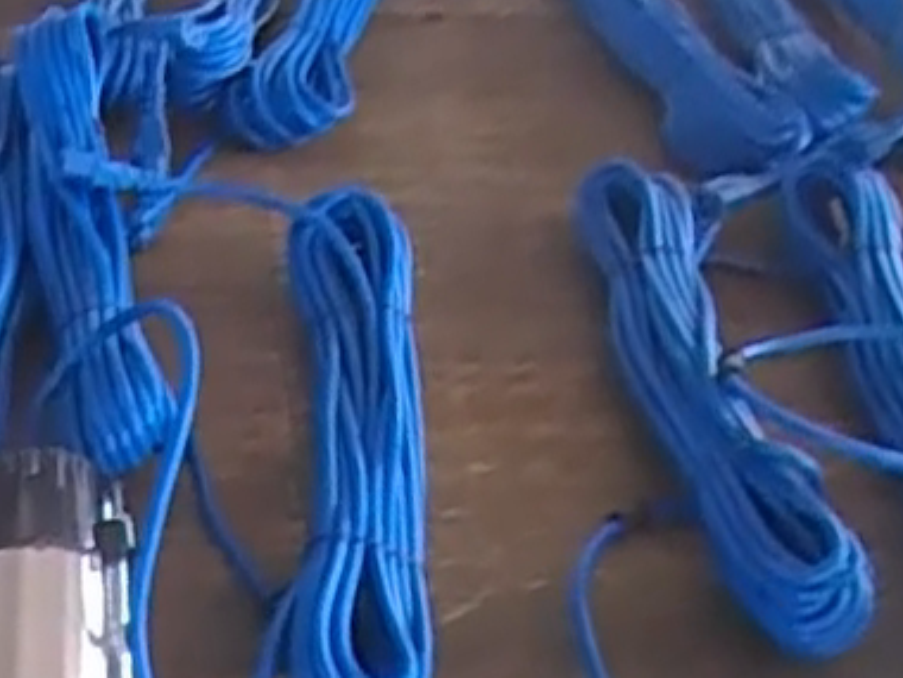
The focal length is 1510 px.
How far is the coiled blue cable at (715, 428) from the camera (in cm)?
81.6
